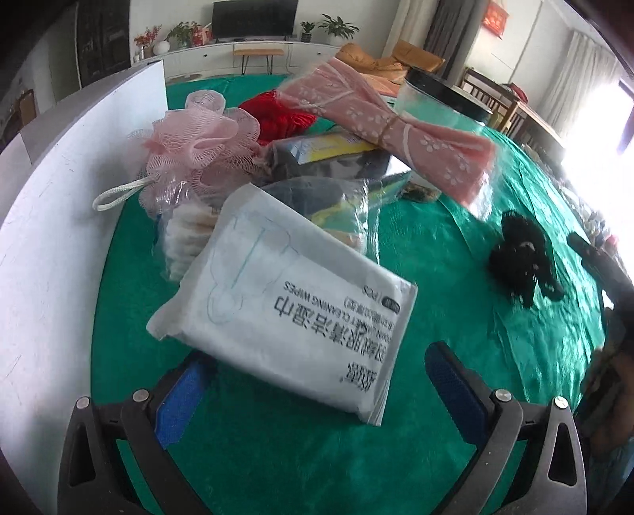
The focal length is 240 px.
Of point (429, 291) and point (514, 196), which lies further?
point (514, 196)

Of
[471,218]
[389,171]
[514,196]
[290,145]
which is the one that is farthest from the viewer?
[514,196]

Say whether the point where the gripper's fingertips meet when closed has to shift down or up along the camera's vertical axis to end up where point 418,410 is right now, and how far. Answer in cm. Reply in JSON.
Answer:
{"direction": "down", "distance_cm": 5.2}

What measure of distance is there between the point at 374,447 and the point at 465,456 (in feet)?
0.244

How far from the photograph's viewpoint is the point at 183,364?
0.272 feet

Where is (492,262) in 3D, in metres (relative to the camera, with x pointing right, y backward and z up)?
(0.168, -0.197, 0.009)

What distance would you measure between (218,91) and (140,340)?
17.14 inches

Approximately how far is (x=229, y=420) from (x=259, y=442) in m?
0.020

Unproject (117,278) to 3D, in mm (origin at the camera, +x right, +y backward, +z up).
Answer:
(-152, -136, -5)

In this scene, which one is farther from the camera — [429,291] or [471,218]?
[471,218]

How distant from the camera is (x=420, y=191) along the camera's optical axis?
221mm

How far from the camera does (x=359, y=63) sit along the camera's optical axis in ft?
4.602

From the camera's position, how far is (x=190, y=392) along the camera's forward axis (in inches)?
3.05

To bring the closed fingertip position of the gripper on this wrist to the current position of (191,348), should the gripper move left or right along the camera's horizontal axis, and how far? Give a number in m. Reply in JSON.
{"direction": "left", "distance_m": 0.076}

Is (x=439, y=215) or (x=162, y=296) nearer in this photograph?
(x=162, y=296)

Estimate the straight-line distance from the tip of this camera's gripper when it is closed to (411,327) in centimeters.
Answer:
6.8

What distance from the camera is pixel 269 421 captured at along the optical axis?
4.42 inches

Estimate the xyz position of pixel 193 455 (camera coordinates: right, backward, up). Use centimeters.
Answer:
(-7.0, -9.1, -10.1)

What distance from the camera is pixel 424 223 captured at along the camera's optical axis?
0.214 m

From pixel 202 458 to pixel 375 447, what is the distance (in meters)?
0.098

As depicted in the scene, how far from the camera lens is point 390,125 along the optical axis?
0.142 meters

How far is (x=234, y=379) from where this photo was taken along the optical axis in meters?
0.121

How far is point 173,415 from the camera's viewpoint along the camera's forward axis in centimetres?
6.2

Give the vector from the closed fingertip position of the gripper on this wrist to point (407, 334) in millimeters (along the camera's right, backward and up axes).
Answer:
(59, -24, -8)

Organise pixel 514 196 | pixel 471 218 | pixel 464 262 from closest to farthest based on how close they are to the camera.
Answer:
pixel 464 262 → pixel 471 218 → pixel 514 196

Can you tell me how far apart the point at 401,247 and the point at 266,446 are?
0.172 metres

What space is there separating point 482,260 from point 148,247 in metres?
0.296
